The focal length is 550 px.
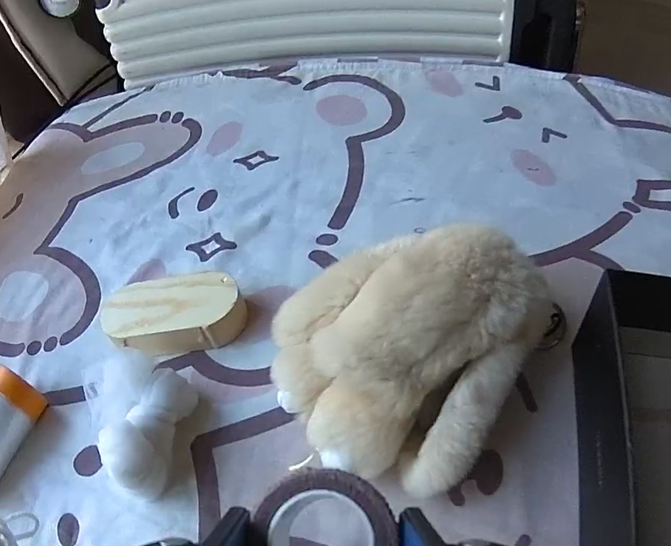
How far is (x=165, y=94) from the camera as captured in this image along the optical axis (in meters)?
0.548

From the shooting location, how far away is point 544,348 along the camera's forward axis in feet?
1.000

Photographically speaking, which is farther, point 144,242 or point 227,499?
point 144,242

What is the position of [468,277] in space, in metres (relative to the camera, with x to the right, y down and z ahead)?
(0.063, 0.001, 0.257)

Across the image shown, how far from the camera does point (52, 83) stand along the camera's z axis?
57.3cm

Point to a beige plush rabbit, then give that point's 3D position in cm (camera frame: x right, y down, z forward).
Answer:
(407,345), at (3.2, 3.2, 24.4)

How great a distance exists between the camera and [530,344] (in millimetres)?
264

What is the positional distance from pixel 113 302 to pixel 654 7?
1.424 m

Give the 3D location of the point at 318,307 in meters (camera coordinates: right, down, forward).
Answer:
(-0.009, 0.017, 0.278)

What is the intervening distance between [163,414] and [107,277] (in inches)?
6.14

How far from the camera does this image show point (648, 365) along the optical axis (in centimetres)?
28.7

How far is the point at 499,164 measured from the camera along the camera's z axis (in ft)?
1.380

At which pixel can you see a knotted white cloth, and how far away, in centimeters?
(148, 442), 25.9 centimeters

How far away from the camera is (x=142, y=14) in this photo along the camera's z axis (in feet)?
1.682

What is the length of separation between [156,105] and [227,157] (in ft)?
0.464

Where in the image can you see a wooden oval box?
(174, 312)

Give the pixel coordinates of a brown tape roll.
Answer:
(326, 541)

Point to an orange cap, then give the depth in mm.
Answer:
(16,392), 291 mm

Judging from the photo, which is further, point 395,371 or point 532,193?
point 532,193

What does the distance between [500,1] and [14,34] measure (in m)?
0.499

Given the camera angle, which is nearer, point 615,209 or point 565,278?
point 565,278

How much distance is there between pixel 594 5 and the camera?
110.1 cm
